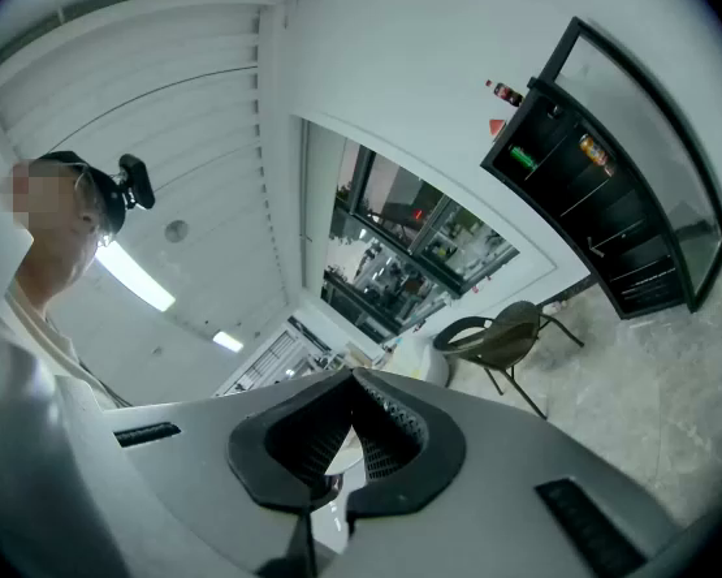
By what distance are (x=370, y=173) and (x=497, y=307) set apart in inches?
63.12

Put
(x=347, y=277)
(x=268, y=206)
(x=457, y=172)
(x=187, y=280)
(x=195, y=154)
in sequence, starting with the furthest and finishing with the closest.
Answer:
(x=347, y=277), (x=268, y=206), (x=187, y=280), (x=195, y=154), (x=457, y=172)

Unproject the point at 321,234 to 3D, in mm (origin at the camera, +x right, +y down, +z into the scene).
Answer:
(-538, -746, 2611)

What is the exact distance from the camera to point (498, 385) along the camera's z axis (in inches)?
45.21

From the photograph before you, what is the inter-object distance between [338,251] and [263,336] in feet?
9.433

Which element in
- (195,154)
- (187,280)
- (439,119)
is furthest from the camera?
(187,280)

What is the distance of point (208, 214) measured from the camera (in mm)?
1663

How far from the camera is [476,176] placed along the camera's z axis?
89.9 cm

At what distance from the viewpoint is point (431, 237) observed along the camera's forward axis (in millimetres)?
1709

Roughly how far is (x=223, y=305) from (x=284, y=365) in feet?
8.546

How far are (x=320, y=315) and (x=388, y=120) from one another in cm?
392.0

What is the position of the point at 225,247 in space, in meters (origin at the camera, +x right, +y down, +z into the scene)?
(-1.750, -0.511, 2.184)

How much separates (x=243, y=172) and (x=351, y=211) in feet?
4.166

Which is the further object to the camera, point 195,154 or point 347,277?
point 347,277

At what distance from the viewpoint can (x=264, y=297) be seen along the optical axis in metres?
3.793

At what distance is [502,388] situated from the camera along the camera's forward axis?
1.096 metres

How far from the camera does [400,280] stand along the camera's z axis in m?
2.528

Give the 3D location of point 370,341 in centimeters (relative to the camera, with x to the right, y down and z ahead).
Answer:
(19.8, 112.5, 413.5)

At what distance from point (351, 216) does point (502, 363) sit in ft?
6.177

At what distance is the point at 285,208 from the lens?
230.8cm

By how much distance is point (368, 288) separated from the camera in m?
3.072

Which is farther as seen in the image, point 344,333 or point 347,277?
point 344,333

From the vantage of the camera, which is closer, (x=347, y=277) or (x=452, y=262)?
(x=452, y=262)
